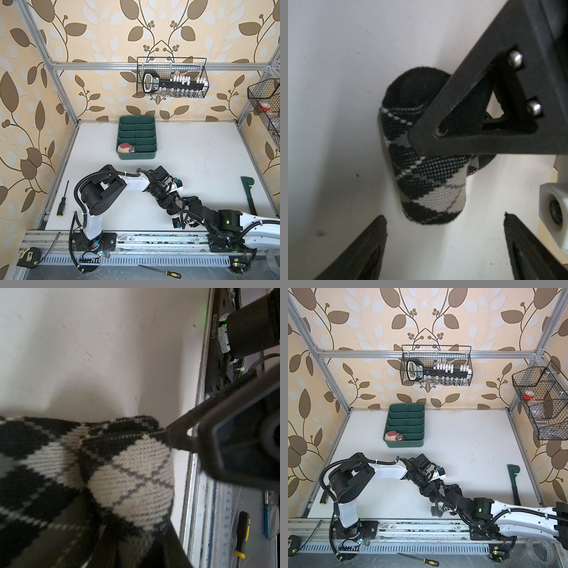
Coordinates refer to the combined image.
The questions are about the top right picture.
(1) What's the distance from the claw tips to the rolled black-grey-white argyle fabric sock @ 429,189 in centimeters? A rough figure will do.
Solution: 2 cm
